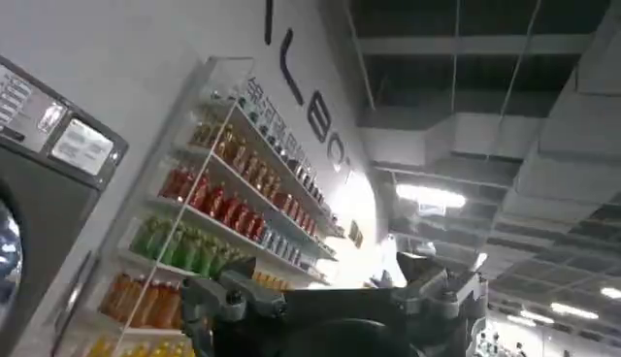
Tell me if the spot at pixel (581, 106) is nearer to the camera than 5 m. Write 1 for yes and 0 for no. 1
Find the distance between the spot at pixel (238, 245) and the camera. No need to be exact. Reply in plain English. From where the picture was taken, the spot at pixel (238, 245) is about 2.3 m away.
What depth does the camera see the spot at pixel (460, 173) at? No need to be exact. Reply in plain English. The spot at pixel (460, 173) appears at a camera distance of 5.4 m.
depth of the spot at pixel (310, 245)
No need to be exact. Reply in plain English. The spot at pixel (310, 245) lies at roughly 3.4 m from the camera.
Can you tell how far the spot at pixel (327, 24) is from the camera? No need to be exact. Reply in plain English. From the viewpoint of this photo, the spot at pixel (327, 24) is 3.4 m away.
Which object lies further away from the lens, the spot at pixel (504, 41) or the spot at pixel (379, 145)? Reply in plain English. Looking at the spot at pixel (504, 41) and the spot at pixel (379, 145), the one further back is the spot at pixel (379, 145).
